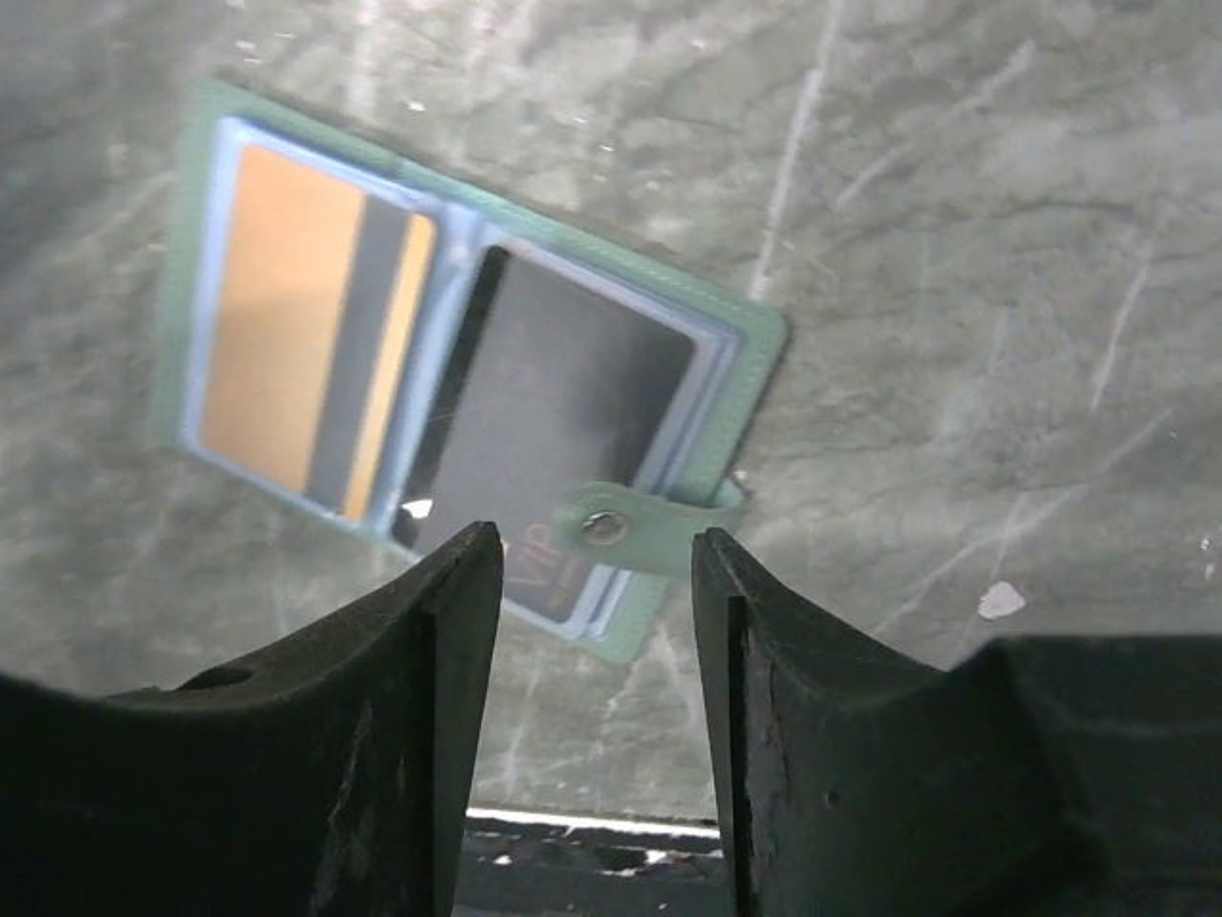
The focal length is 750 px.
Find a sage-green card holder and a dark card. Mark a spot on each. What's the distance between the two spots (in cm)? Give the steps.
Sage-green card holder: at (417, 358), depth ≈ 19.9 cm
Dark card: at (562, 381), depth ≈ 19.0 cm
Gap in the image plane ≈ 4.0 cm
Depth gap = 19.9 - 19.0 = 0.9 cm
Straight-line distance = √(gap in the image plane² + depth gap²) = √(4.0² + 0.9²) = 4.1 cm
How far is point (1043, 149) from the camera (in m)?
0.15
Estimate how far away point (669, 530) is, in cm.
19.5
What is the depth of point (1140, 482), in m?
0.16
